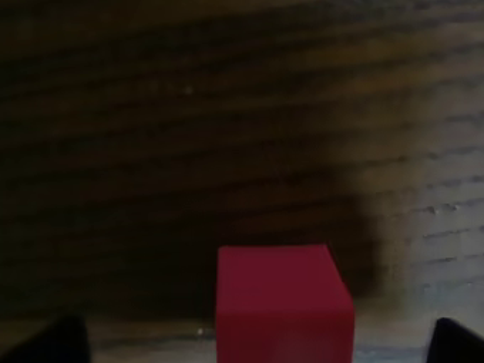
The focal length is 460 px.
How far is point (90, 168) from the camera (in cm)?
10.4
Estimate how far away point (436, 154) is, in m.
0.109
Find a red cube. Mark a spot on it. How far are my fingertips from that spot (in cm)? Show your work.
Where the fingertips would meet: at (254, 344), depth ≈ 9.7 cm
Red cube: at (285, 306), depth ≈ 8.2 cm
Forward = object depth − fingertip depth = 8.2 − 9.7 = -1.5 cm
Right of the fingertips ≈ 0.6 cm
Down from the fingertips ≈ -1.2 cm
Total distance = √(forward² + right² + down²) = √((-1.5)² + 0.6² + (-1.2)²) = 2.0 cm
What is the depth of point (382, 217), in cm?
11.2
